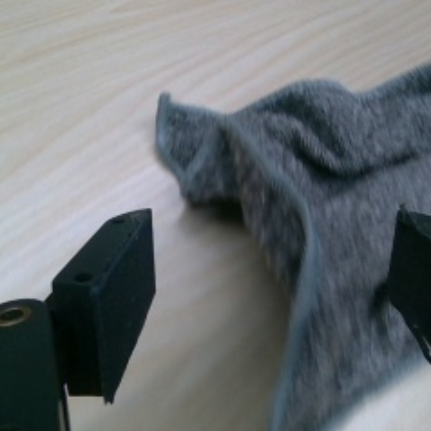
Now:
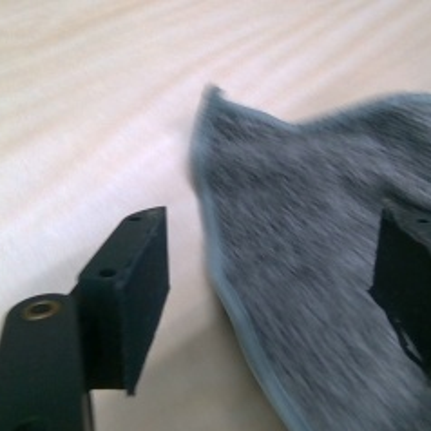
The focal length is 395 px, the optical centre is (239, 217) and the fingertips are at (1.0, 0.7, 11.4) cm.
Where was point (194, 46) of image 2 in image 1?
[136, 67]
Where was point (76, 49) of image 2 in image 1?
[37, 70]
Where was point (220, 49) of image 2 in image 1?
[156, 69]
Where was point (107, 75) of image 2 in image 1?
[62, 89]
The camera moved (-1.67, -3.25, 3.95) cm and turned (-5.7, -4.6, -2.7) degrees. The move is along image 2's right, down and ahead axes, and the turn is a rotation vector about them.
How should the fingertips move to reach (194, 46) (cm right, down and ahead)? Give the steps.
In image 1: (136, 67)
Lens distortion: small
Without the rotation = (136, 67) rotated by (5.7, 4.6, 2.7) degrees = (174, 19)
Shift in y = 19 − 46 = -27 px
Pixels from centre = 19 − 217 = -198 px
Depth = (focal length × move down − pixels from centre × move ahead) / shift = (395 × (-3.25) − (-198) × 3.95) / (-27) = (-1283.75 − (-782.1)) / (-27) = -501.65 / (-27) = 18.6 cm
Right of the camera = (x − centre x) × depth / focal length = (194 − 239) × 18.6 / 395 = -2.1 cm
Down from the camera = (y − centre y) × depth / focal length = (46 − 217) × 18.6 / 395 = -8.1 cm
From the fingertips = (right, down, depth) − fingertips = (-2.1, -8.1, 18.6) − (1.0, 0.7, 11.4) = (-3.1, -8.8, 7.2) cm
Between the fingers? no
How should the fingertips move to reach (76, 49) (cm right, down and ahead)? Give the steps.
In image 1: (37, 70)
Lens distortion: small
Without the rotation = (37, 70) rotated by (5.7, 4.6, 2.7) degrees = (76, 21)
Shift in y = 21 − 49 = -28 px
Pixels from centre = 21 − 217 = -196 px
Depth = (focal length × move down − pixels from centre × move ahead) / shift = (395 × (-3.25) − (-196) × 3.95) / (-28) = (-1283.75 − (-774.2)) / (-28) = -509.55 / (-28) = 18.2 cm
Right of the camera = (x − centre x) × depth / focal length = (76 − 239) × 18.2 / 395 = -7.5 cm
Down from the camera = (y − centre y) × depth / focal length = (49 − 217) × 18.2 / 395 = -7.7 cm
From the fingertips = (right, down, depth) − fingertips = (-7.5, -7.7, 18.2) − (1.0, 0.7, 11.4) = (-8.5, -8.4, 6.8) cm
Between the fingers? no
